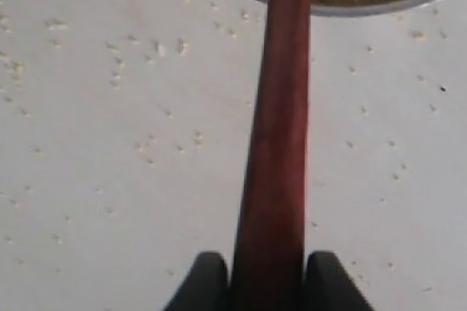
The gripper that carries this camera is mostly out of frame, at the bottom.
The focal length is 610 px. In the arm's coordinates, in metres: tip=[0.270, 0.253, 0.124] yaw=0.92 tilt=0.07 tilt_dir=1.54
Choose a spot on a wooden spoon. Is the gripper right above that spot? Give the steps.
Wooden spoon: pixel (269, 240)
Going straight down, the gripper lands at: (266, 296)
Error right in the picture ~ -0.001 m
Error up in the picture ~ 0.017 m
Picture right, in the arm's axes = (cos(yaw), sin(yaw)) = (cos(0.92), sin(0.92)) = (0.606, 0.796)
Picture up, in the arm's axes = (-sin(yaw), cos(yaw)) = (-0.796, 0.606)
Move = error right * picture right + error up * picture up = -0.001 * (0.606, 0.796) + 0.017 * (-0.796, 0.606) = (-0.014, 0.010) m
New position = tip + move = (0.270, 0.253) + (-0.014, 0.010) = (0.256, 0.263) m
Distance to move = sqrt((-0.014)**2 + 0.010**2) = 0.017 m
Lined up (within 0.02 m)? 0.017 < 0.02, so yes
